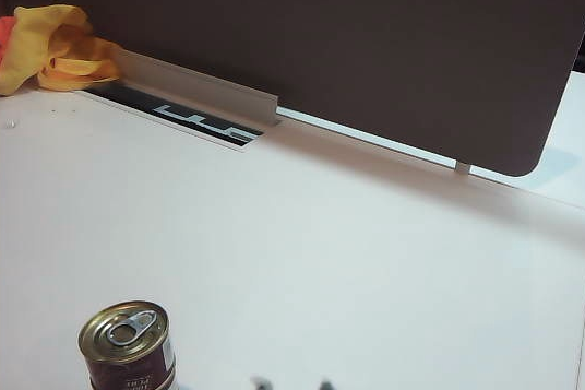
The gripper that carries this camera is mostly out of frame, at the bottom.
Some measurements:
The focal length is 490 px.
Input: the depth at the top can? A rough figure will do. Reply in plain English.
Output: Roughly 32 centimetres.
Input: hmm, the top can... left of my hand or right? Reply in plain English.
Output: Going by the photo, left.
